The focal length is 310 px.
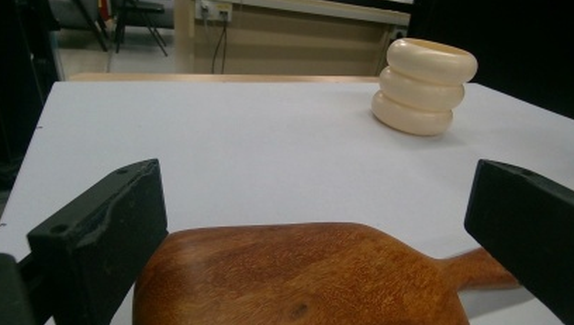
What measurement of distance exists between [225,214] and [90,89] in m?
0.272

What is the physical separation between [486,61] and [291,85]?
1124mm

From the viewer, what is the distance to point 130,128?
29.1 centimetres

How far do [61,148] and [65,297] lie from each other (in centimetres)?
24.4

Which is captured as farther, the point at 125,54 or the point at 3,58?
the point at 125,54

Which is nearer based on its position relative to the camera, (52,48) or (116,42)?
(52,48)

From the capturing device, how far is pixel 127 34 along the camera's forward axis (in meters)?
3.456

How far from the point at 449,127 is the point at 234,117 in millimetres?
304

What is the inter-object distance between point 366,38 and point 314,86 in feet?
4.695

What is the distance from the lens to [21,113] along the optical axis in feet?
3.844

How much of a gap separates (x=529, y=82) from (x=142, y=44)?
3332 millimetres

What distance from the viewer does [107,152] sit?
0.252 m

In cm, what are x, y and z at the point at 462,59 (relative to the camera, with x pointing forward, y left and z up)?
(34.1, -19.5, 11.4)

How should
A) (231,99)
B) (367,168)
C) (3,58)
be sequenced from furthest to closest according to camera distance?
(3,58) > (231,99) > (367,168)

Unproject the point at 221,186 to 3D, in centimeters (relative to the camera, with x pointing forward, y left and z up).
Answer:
(23.7, 5.1, -1.9)

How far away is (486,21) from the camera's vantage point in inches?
47.56

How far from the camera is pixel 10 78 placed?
110.3 centimetres

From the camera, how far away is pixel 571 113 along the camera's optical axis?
105.3 cm

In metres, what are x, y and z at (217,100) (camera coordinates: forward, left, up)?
(0.387, 0.088, 0.079)

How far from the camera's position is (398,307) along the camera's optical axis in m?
0.125

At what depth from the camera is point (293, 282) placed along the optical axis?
0.129 metres

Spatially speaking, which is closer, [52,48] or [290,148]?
[290,148]

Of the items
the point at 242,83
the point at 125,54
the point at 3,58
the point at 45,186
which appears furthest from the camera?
the point at 125,54
